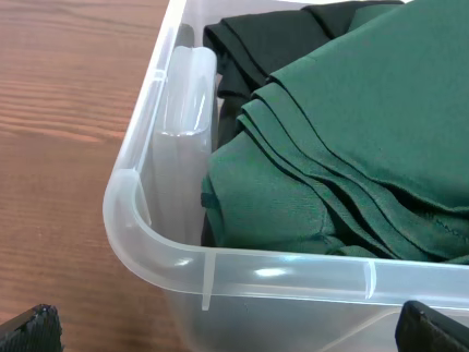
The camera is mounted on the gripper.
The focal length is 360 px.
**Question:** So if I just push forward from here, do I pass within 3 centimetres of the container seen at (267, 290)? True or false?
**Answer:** true

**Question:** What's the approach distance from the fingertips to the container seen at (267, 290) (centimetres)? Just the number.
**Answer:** 0.6

